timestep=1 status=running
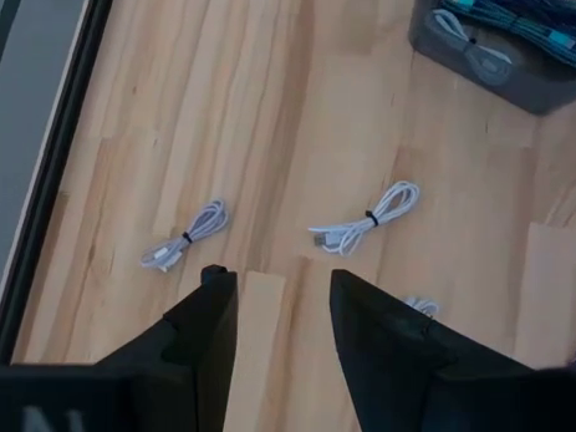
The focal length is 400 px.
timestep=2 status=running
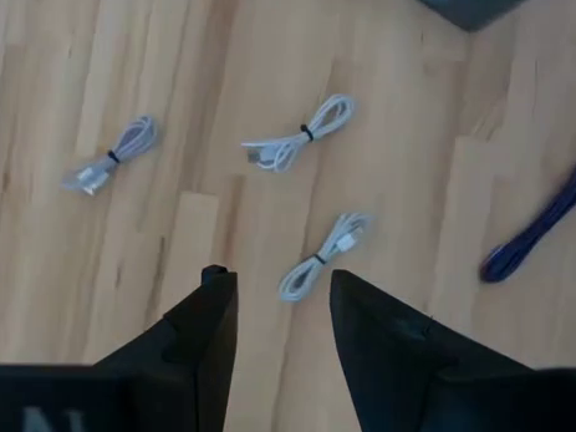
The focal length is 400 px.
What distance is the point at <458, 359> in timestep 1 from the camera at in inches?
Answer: Around 2.5 inches.
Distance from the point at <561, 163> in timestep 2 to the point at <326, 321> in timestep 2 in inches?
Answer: Around 11.9 inches.
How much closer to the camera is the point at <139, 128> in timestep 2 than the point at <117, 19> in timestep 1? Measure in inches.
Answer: 4.2 inches.
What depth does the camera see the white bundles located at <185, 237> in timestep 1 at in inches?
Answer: Around 17.3 inches.
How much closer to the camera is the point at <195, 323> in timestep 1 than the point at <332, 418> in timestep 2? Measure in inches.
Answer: 13.9 inches.
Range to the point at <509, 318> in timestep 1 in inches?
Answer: Around 16.5 inches.
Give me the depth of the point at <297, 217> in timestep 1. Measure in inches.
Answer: Around 17.7 inches.
